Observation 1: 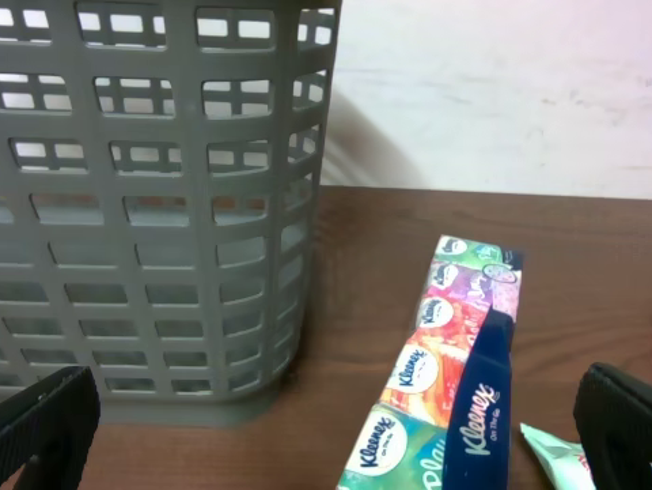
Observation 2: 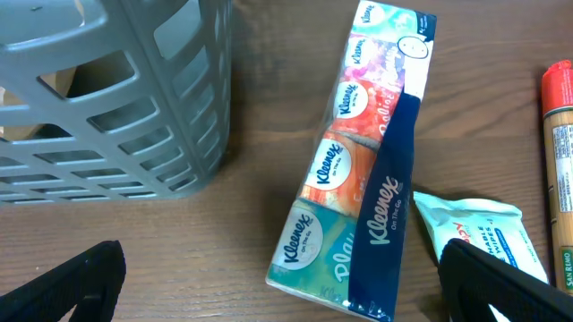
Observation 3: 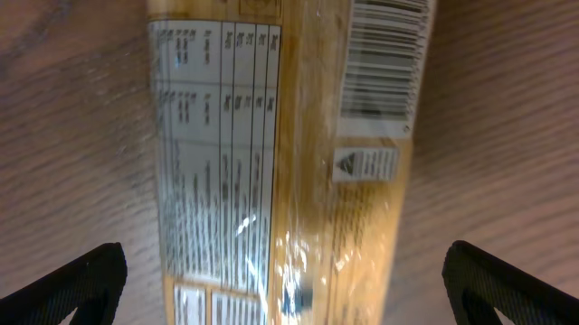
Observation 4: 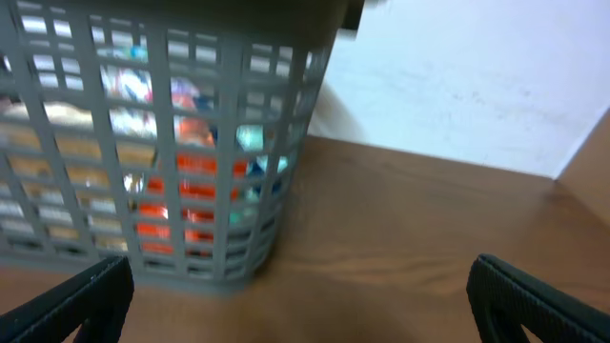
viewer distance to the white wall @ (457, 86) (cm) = 57.3
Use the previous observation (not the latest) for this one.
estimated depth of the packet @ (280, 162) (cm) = 8.4
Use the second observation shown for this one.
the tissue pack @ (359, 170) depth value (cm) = 19.0
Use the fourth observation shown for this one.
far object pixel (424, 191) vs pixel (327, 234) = pixel (424, 191)
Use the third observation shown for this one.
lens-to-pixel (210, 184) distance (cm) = 8.7
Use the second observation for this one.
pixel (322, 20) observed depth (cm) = 33.8
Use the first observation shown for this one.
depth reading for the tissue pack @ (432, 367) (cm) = 25.1
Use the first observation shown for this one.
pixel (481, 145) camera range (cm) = 59.6
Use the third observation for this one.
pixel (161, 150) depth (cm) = 8.8
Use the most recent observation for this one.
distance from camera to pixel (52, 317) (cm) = 6.3
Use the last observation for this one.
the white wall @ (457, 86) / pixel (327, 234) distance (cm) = 39.2
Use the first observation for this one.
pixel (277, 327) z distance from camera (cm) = 24.2
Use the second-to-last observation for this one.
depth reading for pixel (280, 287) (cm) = 9.6
